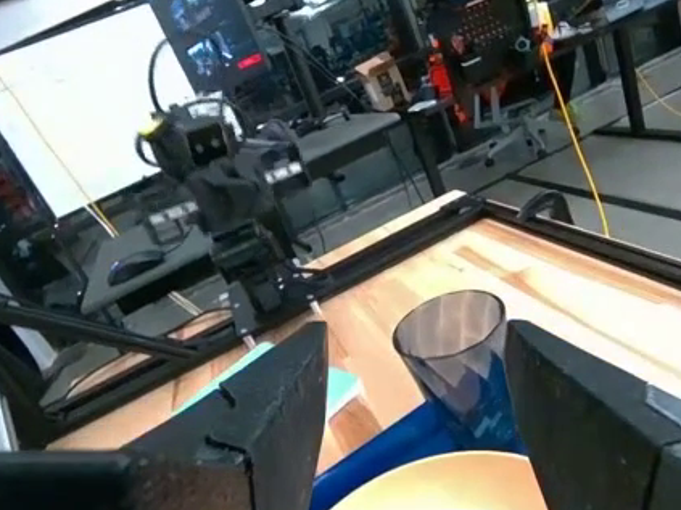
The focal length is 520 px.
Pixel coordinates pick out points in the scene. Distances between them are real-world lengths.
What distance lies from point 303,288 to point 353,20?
9.860 feet

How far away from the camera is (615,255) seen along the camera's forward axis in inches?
22.96

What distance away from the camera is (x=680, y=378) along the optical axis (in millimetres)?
411

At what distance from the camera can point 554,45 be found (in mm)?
2533

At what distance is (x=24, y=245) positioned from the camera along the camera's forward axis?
10.571 ft

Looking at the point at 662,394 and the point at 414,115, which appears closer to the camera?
the point at 662,394

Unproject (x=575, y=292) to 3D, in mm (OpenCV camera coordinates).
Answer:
(266, 42, 572)

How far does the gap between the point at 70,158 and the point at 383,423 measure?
9.666ft

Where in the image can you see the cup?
[453, 348]

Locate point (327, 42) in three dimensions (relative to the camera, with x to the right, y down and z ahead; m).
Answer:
(-0.076, -1.364, 3.352)

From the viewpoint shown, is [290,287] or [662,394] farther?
[290,287]

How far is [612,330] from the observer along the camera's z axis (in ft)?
1.619

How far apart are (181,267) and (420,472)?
2.647ft

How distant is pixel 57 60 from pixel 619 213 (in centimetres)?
297.4

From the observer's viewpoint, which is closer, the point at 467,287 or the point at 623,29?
the point at 467,287

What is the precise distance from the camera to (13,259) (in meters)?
3.216

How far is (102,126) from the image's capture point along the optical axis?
9.647ft

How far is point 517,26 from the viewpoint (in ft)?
8.026
